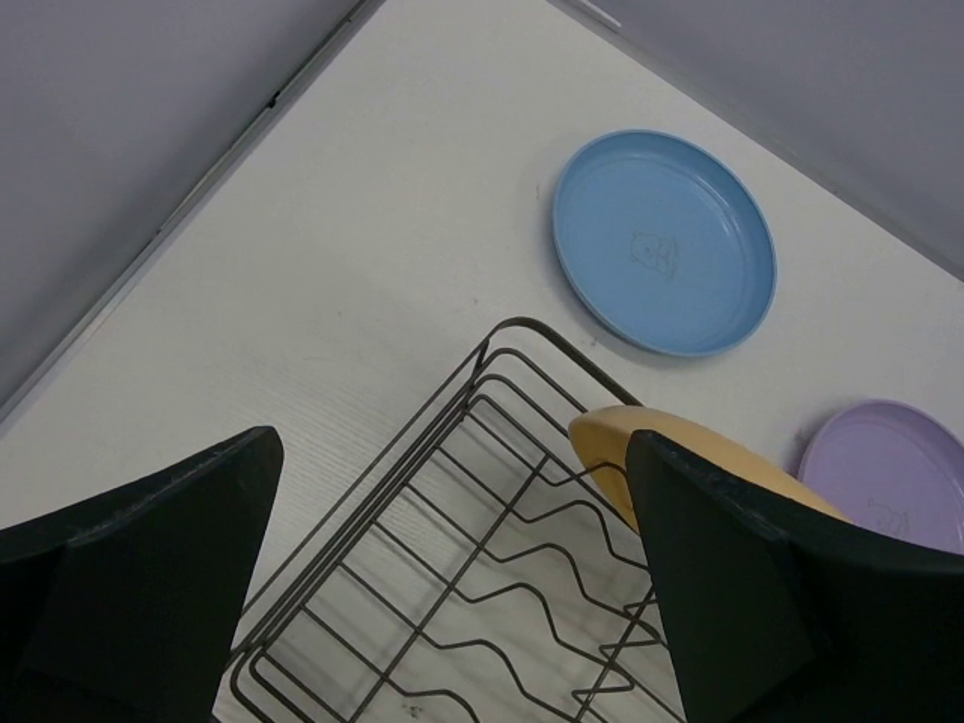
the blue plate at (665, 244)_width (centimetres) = 19.9
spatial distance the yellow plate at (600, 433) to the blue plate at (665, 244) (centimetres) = 26.1
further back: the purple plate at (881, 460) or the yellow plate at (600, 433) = purple plate
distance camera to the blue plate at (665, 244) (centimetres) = 48.9
